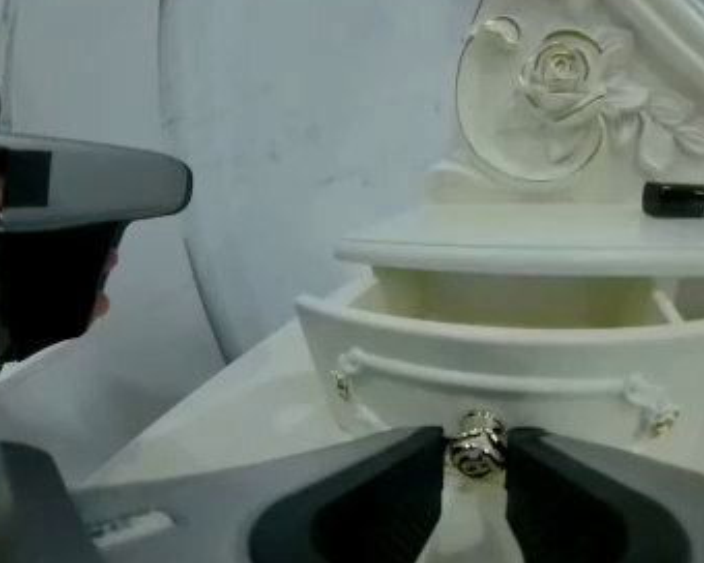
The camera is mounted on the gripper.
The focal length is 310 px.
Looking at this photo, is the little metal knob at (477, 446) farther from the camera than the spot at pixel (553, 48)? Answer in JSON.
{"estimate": false}
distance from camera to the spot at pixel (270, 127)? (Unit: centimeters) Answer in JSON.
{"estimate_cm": 39.3}
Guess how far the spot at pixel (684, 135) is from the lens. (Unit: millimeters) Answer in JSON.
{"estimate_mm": 123}
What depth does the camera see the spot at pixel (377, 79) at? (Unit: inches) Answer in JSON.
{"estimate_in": 11.4}
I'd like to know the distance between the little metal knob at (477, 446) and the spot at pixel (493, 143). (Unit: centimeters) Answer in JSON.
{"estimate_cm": 21.4}
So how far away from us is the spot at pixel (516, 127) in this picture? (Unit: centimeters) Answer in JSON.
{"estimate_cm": 20.0}
